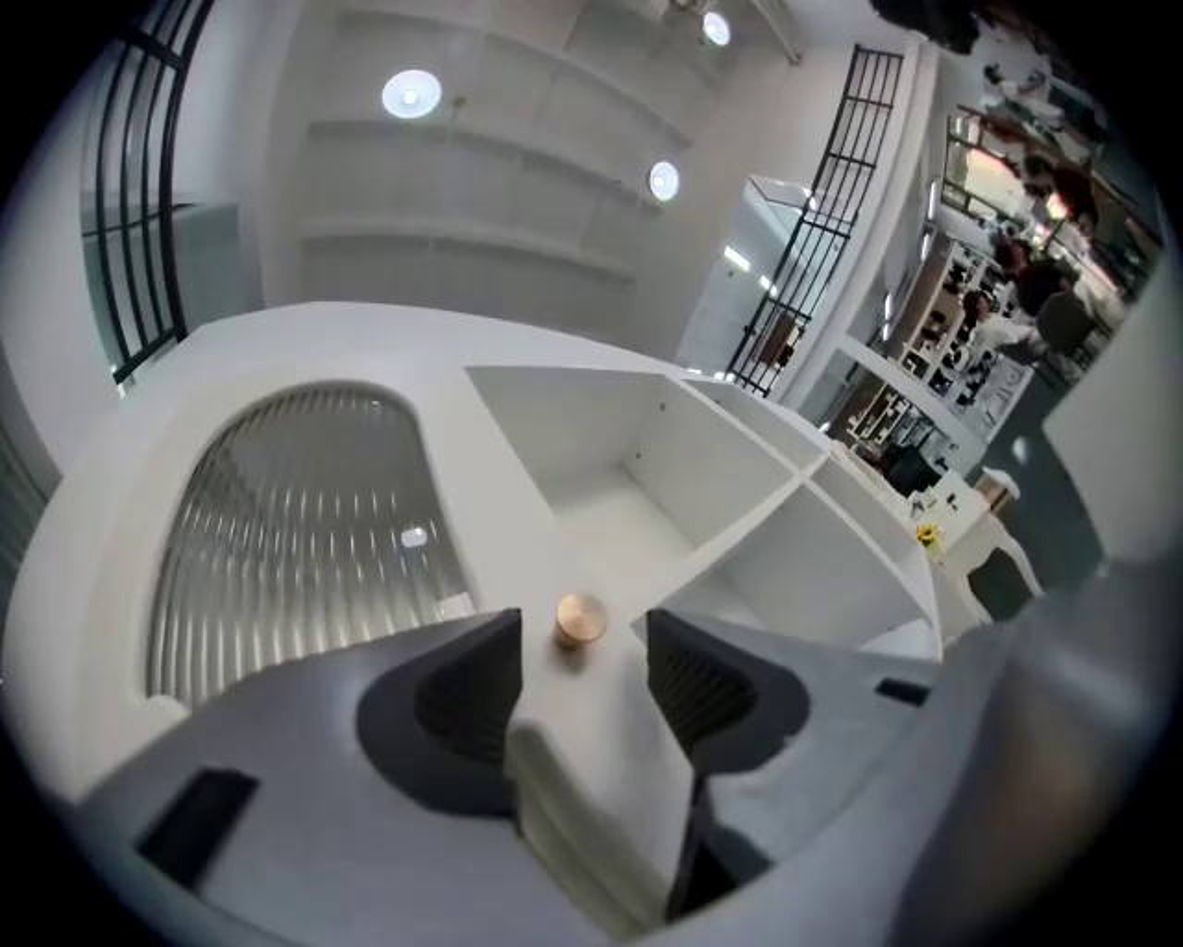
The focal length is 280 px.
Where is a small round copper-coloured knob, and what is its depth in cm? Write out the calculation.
Position in the image: (581, 622)
Opposite edges: (581, 594), (581, 646)
Size in the image = 646 - 594 = 52 px
Physical size ~ 2.0 cm
Depth = focal length * physical size / size in the image = 280 * 2.0 / 52 = 10.8 cm
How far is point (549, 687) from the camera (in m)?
0.10
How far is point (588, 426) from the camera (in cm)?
50.9
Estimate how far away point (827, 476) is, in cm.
53.6
